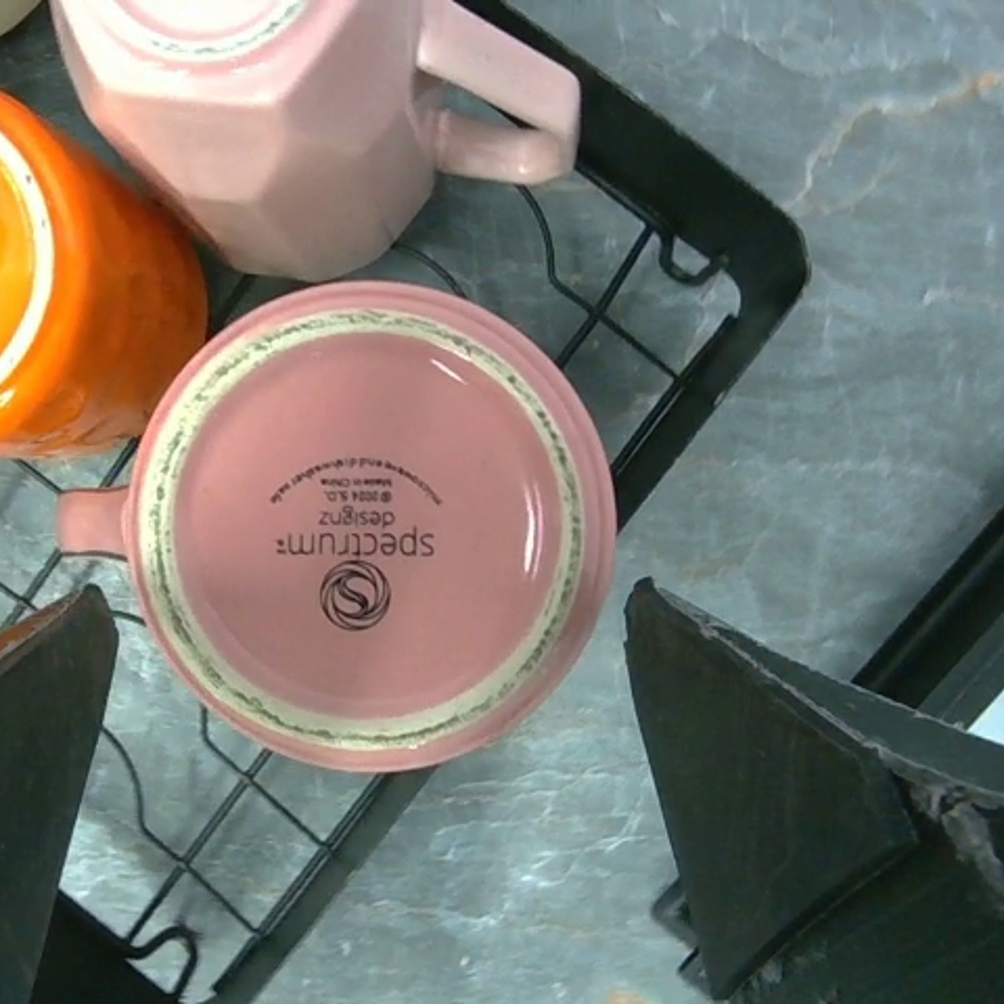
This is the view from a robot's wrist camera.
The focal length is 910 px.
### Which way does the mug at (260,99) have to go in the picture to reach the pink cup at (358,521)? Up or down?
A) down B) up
A) down

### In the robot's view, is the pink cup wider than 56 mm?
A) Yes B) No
A) Yes

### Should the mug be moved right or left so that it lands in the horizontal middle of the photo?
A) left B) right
B) right

